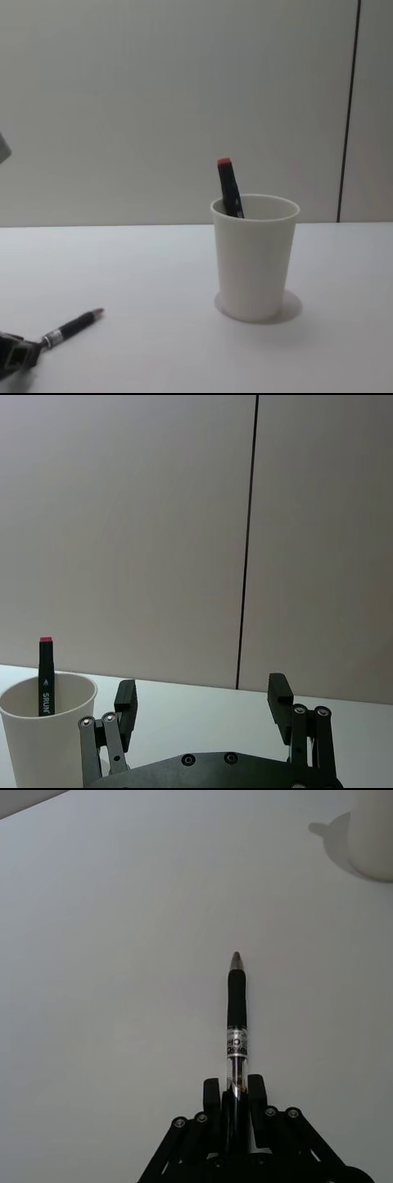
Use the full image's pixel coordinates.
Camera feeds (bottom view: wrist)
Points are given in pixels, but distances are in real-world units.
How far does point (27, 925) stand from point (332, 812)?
264 mm

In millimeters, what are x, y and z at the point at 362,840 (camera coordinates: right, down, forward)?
(119, -105, 221)

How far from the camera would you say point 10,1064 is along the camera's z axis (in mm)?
189

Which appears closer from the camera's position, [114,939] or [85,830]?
[114,939]

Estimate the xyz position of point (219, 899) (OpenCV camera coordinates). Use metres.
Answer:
(0.016, -0.063, 0.232)

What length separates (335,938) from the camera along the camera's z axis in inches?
8.10

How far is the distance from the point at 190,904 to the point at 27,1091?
15.3 cm

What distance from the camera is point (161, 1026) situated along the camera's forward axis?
19.1 cm

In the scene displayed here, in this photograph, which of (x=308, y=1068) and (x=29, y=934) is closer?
(x=308, y=1068)

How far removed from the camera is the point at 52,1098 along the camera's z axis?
17.8 cm

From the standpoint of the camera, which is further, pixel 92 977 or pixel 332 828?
pixel 332 828

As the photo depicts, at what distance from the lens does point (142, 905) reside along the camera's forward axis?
23.6 centimetres

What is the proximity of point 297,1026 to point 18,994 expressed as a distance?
172 millimetres

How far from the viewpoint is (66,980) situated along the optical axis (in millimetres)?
211

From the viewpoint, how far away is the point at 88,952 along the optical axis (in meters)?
0.219

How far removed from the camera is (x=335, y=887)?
227mm

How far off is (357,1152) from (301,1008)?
78mm
